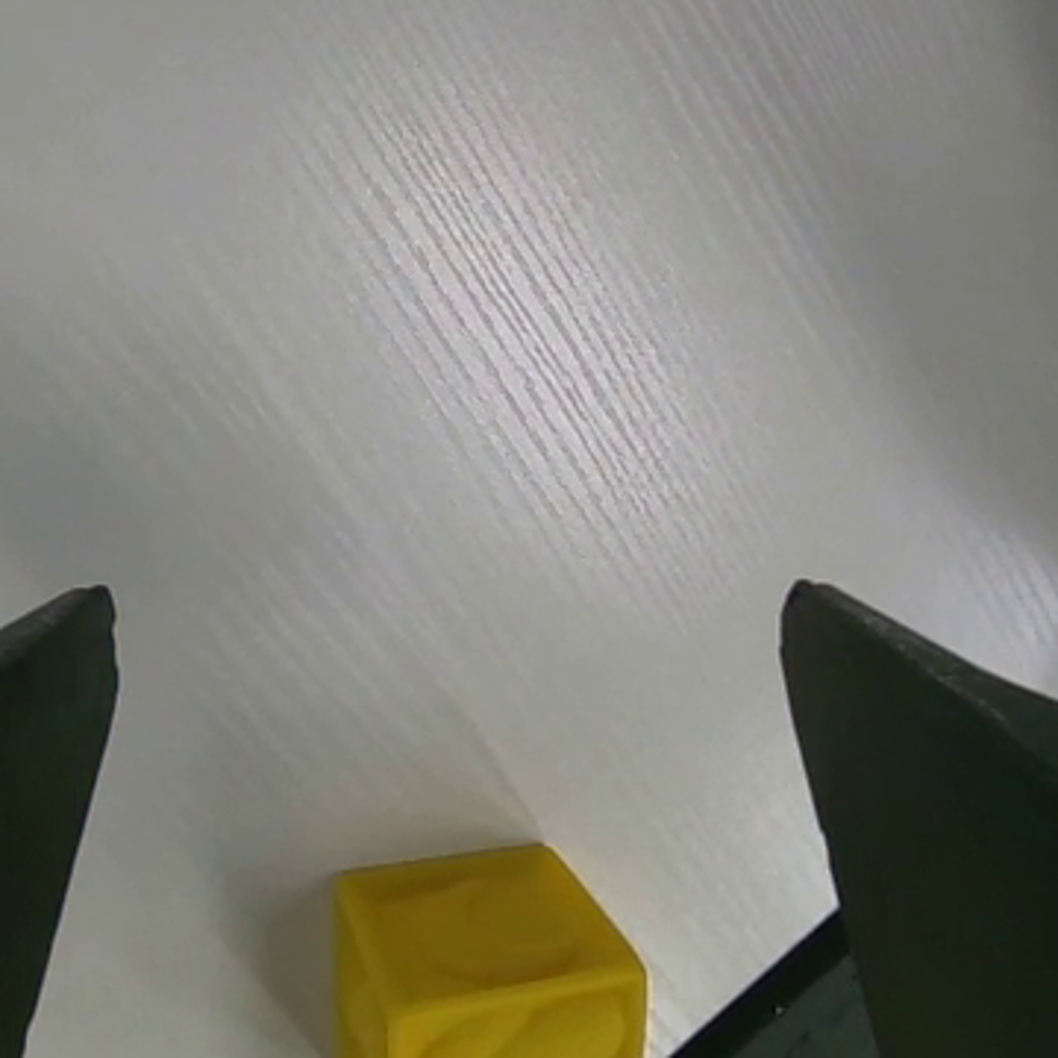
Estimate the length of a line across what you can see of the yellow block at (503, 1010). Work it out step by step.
Physical span ~ 6.7 cm
Endpoints: (339, 1010), (645, 1010)
Apparent span = 645 - 339 = 306 px
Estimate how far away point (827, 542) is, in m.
0.288
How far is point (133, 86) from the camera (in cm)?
22.1
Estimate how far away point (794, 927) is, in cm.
30.6
